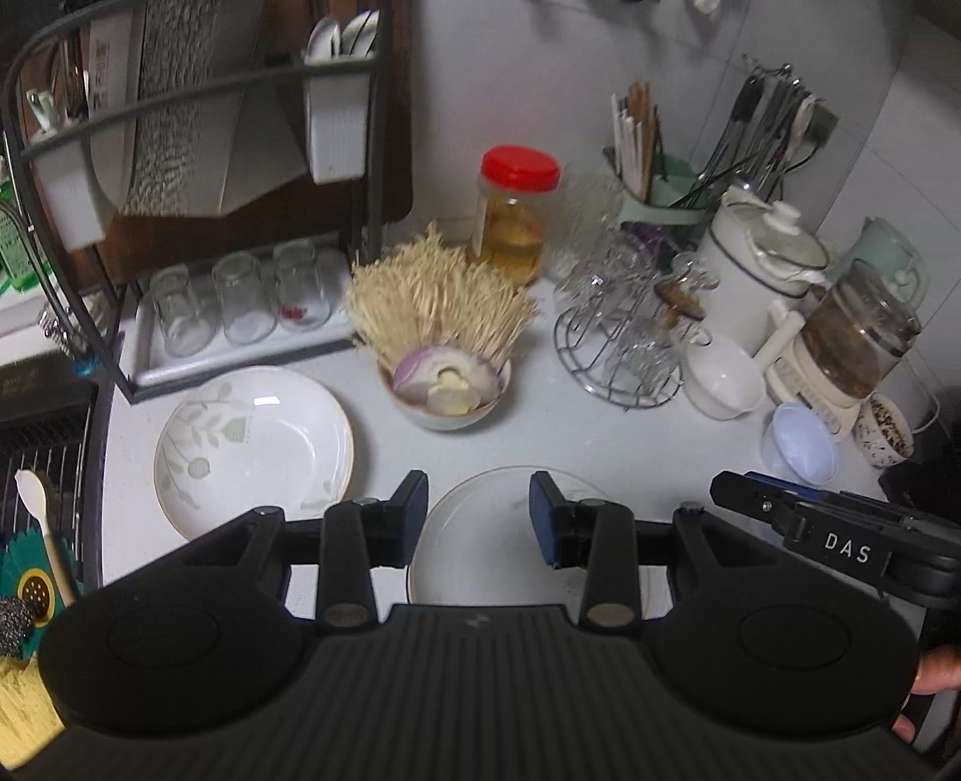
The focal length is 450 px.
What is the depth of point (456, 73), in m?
0.421
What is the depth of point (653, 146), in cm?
45.5
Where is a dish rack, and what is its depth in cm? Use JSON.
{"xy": [331, 343], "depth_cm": 46.8}
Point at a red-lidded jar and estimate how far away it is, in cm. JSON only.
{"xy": [518, 180], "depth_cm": 46.8}
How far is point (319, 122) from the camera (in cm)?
28.6
